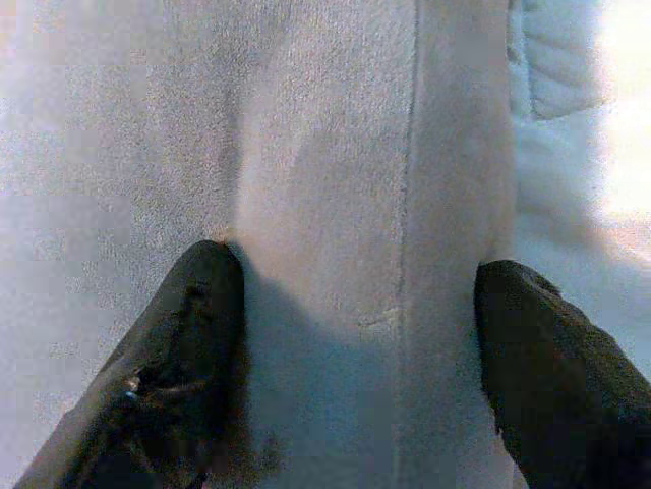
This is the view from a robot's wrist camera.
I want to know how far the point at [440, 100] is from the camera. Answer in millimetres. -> 81 millimetres
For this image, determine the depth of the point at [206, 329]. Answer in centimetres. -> 7.3 centimetres
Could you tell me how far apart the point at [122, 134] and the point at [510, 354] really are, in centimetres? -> 9.9 centimetres
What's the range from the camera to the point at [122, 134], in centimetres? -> 9.8 centimetres
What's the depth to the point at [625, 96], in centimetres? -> 13.2 centimetres
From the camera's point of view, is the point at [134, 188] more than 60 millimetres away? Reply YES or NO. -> YES
